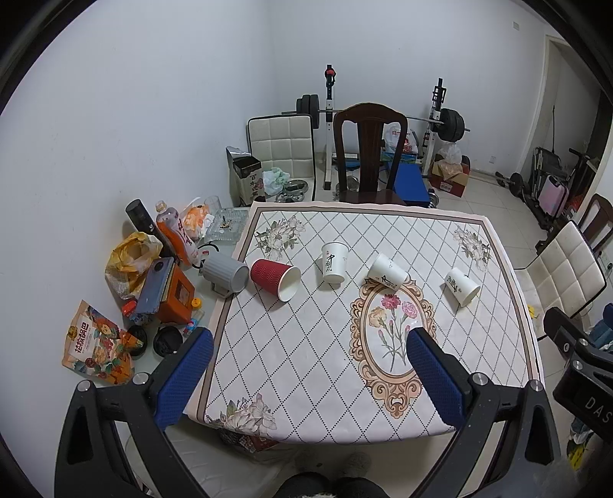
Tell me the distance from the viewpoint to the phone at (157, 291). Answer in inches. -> 18 inches
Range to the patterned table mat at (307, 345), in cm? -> 50 centimeters
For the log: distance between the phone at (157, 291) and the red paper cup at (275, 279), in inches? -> 11 inches
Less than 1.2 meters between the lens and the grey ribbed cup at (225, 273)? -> yes
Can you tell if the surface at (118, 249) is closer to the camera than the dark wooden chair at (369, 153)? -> yes
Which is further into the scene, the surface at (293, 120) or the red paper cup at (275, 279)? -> the surface at (293, 120)
